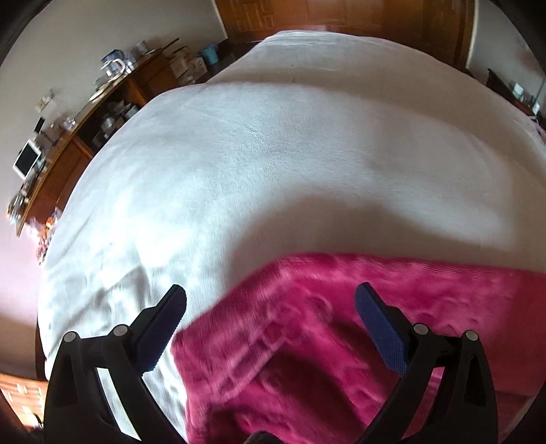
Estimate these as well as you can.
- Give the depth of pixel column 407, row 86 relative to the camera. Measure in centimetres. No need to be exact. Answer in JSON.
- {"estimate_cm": 46}
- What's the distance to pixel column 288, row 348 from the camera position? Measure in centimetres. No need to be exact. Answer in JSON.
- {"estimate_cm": 16}
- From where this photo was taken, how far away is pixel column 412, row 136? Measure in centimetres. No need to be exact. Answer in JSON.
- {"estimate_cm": 19}
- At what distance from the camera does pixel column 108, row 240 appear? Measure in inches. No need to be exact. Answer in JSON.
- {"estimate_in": 10}
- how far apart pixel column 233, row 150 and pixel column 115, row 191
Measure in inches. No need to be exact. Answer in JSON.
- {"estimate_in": 9}
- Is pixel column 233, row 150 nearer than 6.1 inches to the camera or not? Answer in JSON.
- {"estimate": false}
